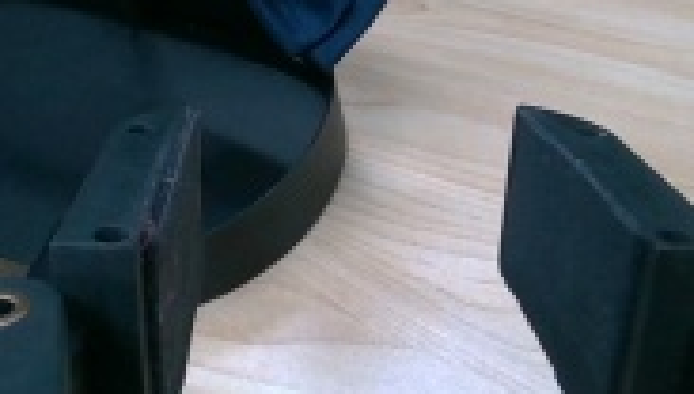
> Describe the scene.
Two dark gripper fingers reach in from the lower left and the right, over a pale wood-grain surface. Behind the left finger is a dark, round-edged tray with a low rim. Something dark blue that looks like fabric is at the top, by the tray's edge.
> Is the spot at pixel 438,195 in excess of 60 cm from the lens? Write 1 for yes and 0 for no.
0
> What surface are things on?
They are on a light surface with a wood-grain look.
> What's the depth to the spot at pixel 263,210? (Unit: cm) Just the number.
26.1
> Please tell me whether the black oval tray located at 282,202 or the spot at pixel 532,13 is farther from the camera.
spot at pixel 532,13
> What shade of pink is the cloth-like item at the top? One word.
Blue
